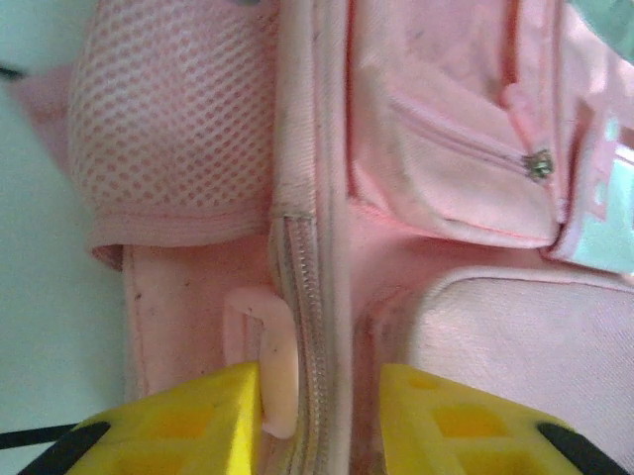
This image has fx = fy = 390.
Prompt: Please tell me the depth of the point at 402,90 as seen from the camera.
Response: Approximately 0.11 meters.

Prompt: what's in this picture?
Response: a close-up of a pink bag with zips, pockets and a mesh side pouch, with yellow gripper fingers at the bottom edge.

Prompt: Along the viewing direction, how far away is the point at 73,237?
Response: Approximately 0.11 meters.

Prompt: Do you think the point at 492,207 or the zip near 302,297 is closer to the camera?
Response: The zip near 302,297.

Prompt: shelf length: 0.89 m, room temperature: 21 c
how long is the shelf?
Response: the shelf is 0.89 m long.

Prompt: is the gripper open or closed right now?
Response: it's open

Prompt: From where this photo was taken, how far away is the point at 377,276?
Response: Approximately 0.12 meters.

